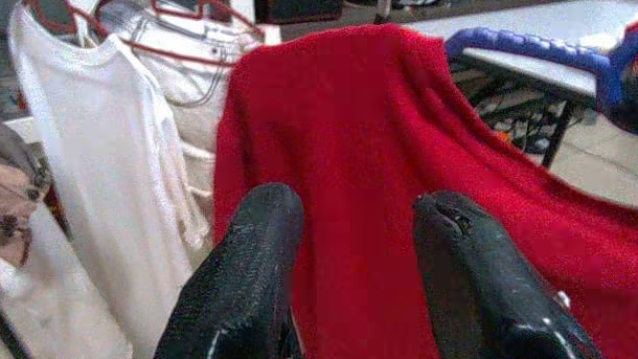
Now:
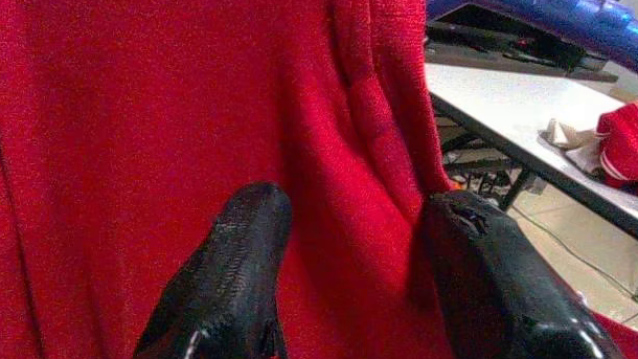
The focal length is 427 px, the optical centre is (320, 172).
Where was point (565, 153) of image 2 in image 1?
hidden
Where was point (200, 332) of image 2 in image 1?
on the gripper
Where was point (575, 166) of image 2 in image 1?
hidden
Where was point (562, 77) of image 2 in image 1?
out of view
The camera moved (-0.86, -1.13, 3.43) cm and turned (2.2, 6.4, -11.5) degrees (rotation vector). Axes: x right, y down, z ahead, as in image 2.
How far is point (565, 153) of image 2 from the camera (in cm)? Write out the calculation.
Match in image 1: hidden, so can't triangulate
Depth ≈ 57.0 cm
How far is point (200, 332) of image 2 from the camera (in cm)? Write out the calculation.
Match in image 1: it moves with the camera, so can't triangulate
Depth ≈ 5.8 cm
